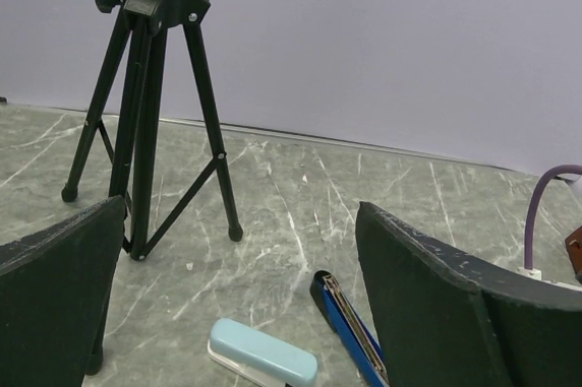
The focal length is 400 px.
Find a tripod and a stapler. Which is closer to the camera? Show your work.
Tripod: at (156, 2), depth ≈ 25.3 cm
Stapler: at (330, 299), depth ≈ 44.8 cm
Depths: 25.3 < 44.8
Answer: tripod
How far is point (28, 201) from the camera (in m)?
0.486
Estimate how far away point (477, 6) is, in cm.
61.1
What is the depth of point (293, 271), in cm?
49.4
